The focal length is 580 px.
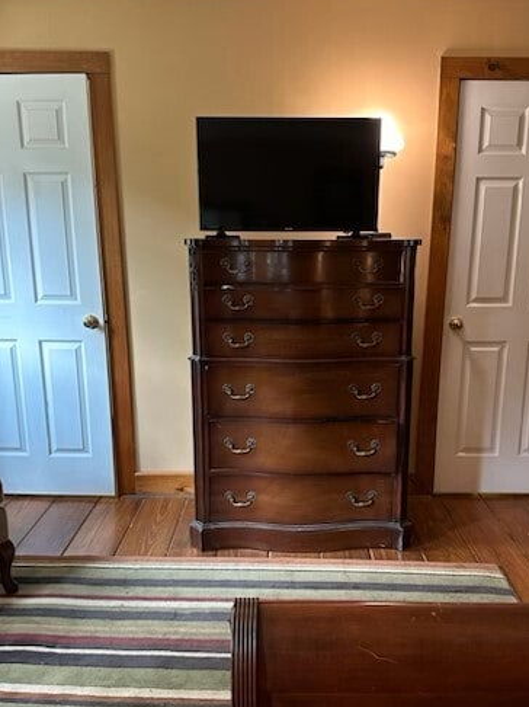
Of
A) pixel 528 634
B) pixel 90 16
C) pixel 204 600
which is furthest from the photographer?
pixel 90 16

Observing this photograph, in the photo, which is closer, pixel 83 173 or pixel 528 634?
pixel 528 634

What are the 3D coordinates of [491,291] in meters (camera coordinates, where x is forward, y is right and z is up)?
(2.85, 1.12, 0.30)

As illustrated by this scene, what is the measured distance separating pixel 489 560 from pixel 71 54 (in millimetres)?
2891

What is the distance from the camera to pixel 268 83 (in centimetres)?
273

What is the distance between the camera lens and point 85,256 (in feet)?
9.47

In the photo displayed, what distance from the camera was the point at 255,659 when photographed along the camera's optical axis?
0.81 meters

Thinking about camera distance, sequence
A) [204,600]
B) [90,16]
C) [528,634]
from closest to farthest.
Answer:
[528,634] < [204,600] < [90,16]

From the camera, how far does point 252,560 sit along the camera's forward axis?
2.44 meters

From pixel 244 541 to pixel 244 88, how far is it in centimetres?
204

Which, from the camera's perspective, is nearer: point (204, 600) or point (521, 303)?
point (204, 600)

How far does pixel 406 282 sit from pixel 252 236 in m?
0.88

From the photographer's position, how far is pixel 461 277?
2842 mm

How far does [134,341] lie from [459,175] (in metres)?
1.77

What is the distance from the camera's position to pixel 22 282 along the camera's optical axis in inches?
115

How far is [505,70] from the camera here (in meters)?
2.65

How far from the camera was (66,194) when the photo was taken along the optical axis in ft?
9.33

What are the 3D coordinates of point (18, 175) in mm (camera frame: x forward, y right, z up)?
(2838, -1150, 829)

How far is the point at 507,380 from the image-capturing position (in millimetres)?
2928

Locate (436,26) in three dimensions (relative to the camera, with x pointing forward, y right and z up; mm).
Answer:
(2662, 774, 1457)

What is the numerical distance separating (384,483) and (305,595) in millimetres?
589

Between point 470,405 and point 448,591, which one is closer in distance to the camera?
point 448,591

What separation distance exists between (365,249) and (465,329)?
91 centimetres
